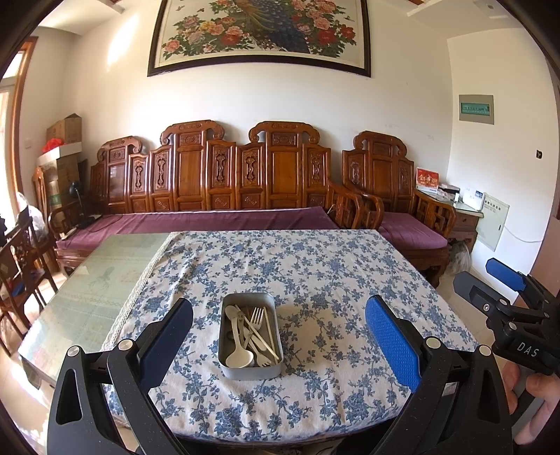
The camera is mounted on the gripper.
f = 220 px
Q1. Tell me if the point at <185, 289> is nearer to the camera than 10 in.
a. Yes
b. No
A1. b. No

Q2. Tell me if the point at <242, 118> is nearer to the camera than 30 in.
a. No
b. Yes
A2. a. No

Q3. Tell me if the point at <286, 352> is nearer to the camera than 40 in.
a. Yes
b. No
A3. a. Yes

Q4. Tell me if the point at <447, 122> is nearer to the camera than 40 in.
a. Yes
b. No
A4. b. No

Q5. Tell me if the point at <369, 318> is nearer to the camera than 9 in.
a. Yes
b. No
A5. a. Yes

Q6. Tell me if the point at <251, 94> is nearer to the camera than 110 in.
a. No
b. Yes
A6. b. Yes

